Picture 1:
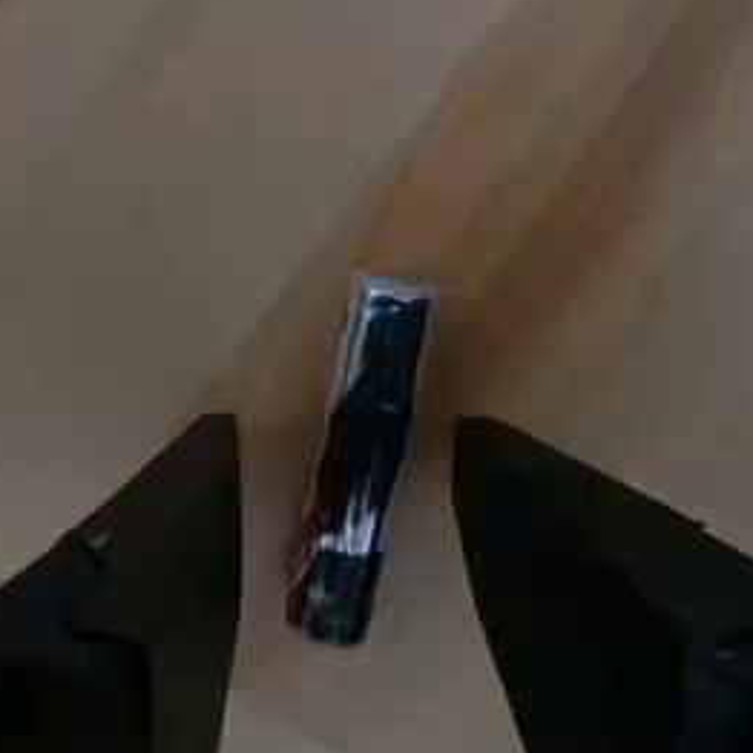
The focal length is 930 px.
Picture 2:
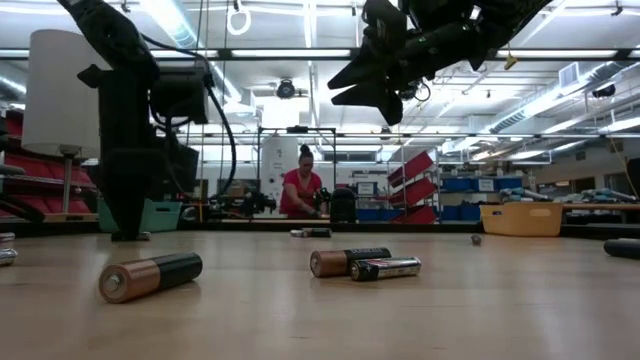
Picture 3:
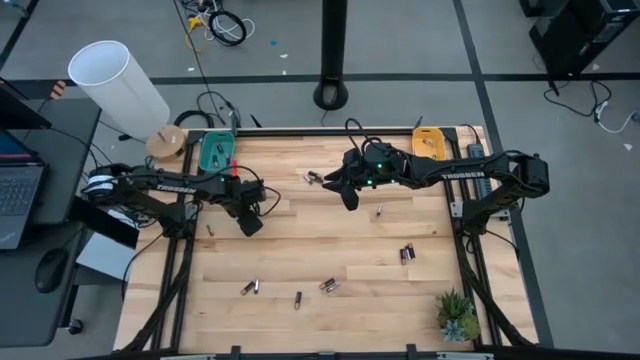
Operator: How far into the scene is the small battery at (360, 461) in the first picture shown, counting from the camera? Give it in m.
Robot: 0.11 metres
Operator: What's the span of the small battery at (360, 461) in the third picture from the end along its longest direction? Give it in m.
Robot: 0.04 metres
